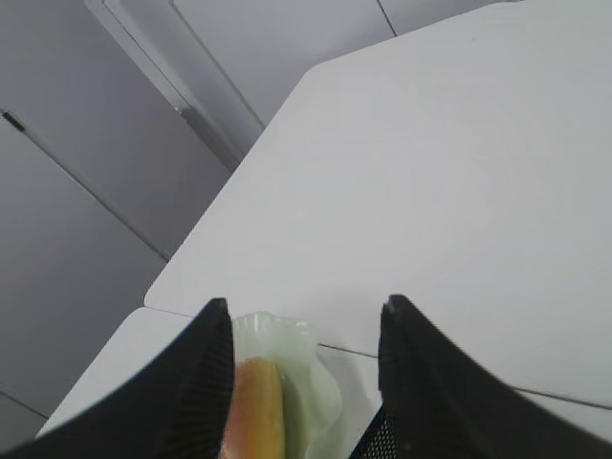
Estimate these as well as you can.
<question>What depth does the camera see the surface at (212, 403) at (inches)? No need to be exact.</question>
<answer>Roughly 4 inches.</answer>
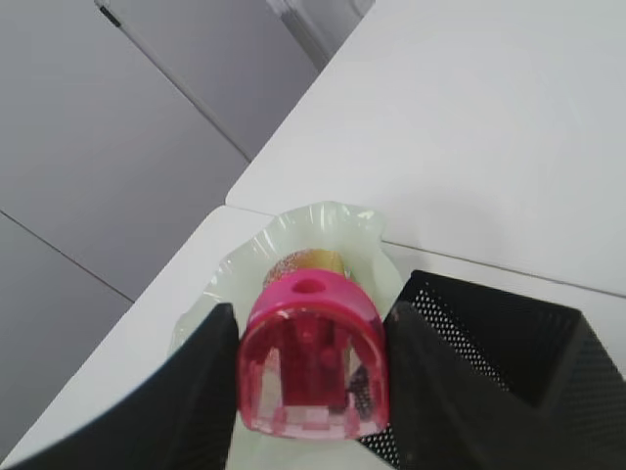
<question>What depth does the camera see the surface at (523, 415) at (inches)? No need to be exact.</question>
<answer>Roughly 3 inches.</answer>
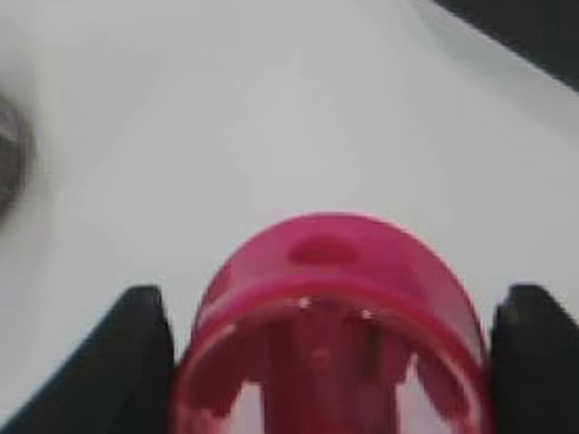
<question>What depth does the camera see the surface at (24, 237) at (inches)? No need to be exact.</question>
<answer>Roughly 12 inches.</answer>
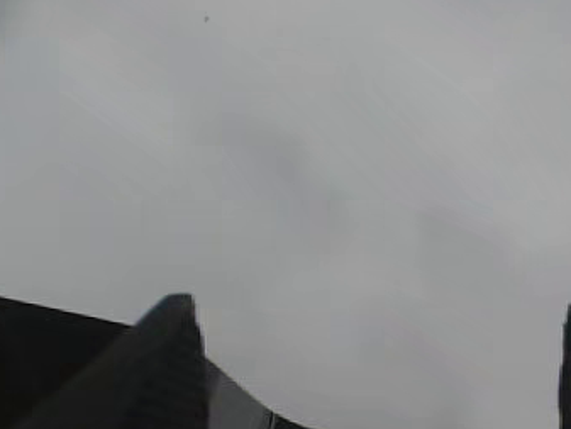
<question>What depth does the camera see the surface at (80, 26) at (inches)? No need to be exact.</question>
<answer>Roughly 10 inches.</answer>
